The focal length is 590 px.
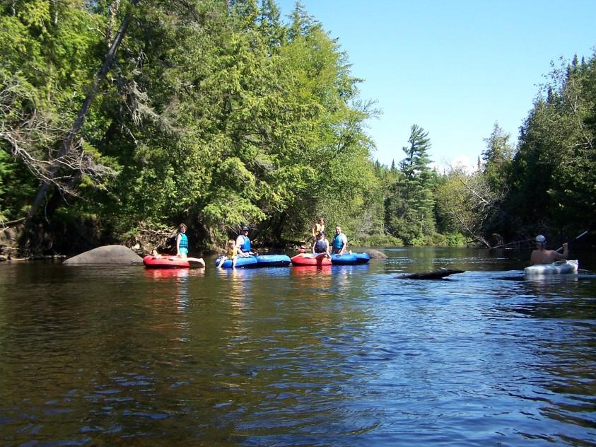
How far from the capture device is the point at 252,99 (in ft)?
98.1

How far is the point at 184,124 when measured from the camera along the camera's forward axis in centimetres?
2462

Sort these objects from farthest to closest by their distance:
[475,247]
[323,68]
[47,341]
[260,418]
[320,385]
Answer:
[475,247]
[323,68]
[47,341]
[320,385]
[260,418]

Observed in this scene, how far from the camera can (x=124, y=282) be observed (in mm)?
15478

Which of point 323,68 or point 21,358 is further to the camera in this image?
point 323,68

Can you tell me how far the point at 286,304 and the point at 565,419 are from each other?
688 cm

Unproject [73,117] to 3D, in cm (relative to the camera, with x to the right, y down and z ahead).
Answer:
(-926, -437, 2444)

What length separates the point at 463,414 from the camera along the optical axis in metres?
4.89

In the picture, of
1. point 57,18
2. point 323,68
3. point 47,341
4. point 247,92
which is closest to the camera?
point 47,341

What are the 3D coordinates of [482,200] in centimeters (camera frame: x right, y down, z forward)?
(1636, -204, 5258)

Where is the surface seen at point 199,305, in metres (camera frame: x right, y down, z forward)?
(-1.84, 1.53, 11.01)

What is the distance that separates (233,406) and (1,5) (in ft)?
68.7

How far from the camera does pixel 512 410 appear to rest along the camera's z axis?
16.3 feet

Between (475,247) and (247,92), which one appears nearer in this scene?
(247,92)

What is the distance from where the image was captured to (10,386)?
5543 millimetres

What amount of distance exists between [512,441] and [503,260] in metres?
25.5

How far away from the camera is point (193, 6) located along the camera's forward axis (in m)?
23.8

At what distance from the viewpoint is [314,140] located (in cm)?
3657

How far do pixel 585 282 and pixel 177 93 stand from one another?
57.9 feet

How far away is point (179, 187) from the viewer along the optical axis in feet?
87.8

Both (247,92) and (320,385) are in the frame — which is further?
(247,92)

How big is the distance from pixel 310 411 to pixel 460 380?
5.81 ft

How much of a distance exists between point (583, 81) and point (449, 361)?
44994mm
